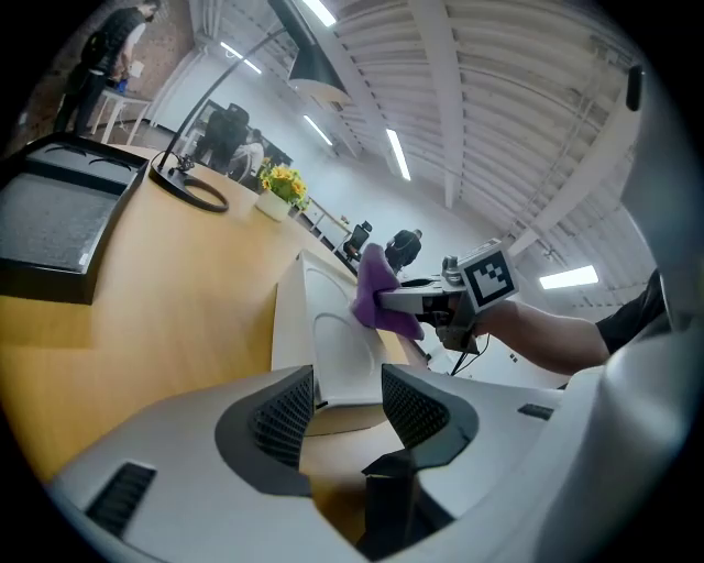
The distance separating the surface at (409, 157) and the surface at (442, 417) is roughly 425 cm.
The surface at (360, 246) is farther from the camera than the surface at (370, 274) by 354 cm.
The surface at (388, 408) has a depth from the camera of 10 cm.
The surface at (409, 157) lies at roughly 307 cm from the camera.
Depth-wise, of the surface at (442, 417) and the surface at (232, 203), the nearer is the surface at (442, 417).
